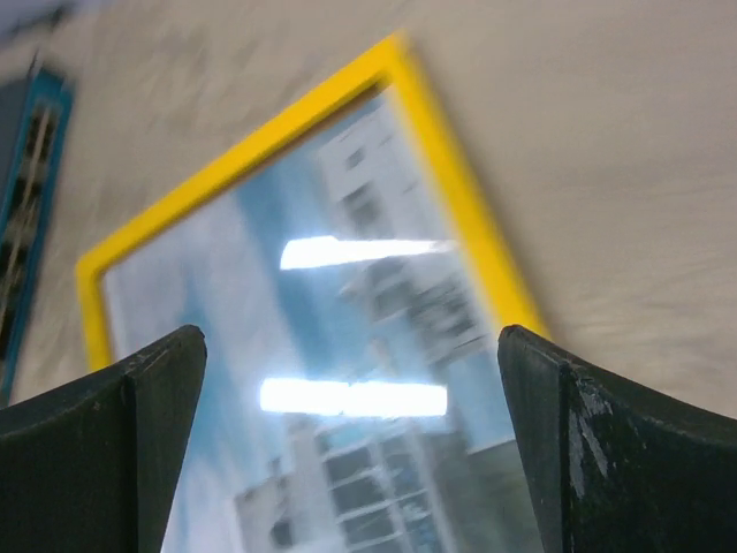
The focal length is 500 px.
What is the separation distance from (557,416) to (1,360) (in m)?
0.54

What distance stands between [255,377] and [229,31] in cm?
29.6

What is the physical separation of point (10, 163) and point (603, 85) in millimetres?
512

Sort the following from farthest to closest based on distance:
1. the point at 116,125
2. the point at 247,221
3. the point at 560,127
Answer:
1. the point at 116,125
2. the point at 247,221
3. the point at 560,127

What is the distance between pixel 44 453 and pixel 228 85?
15.67 inches

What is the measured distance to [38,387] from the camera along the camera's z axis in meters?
0.46

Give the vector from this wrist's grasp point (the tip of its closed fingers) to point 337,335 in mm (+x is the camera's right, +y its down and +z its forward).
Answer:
(-14, 20, 168)

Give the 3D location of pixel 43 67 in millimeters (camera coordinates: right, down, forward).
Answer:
(-328, -211, 494)

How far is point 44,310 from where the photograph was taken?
47.2 centimetres

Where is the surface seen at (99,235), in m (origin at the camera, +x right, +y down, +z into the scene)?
(-0.249, -0.038, 0.456)

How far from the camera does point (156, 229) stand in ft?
1.34

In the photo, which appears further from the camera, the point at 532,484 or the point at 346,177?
the point at 346,177

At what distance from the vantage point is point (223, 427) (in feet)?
1.12

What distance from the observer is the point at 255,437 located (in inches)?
12.94

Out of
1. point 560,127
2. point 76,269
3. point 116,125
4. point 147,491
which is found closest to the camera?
point 147,491

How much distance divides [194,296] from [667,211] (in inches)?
12.31

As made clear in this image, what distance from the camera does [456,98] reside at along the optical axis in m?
0.32

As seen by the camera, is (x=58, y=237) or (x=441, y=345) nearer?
(x=441, y=345)

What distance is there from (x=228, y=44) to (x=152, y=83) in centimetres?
9.1

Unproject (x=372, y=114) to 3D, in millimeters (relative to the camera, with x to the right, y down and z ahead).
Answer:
(3, -110, 341)

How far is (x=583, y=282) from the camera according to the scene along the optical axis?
0.27m

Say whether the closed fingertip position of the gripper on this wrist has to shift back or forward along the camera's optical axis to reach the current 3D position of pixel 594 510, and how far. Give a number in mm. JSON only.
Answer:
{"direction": "back", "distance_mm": 58}

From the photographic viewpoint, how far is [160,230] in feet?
1.34

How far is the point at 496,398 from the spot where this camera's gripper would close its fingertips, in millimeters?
148

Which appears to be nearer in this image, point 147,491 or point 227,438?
point 147,491

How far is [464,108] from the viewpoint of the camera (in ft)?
1.04

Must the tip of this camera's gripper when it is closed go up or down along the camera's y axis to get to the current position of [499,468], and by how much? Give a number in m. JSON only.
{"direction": "down", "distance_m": 0.082}
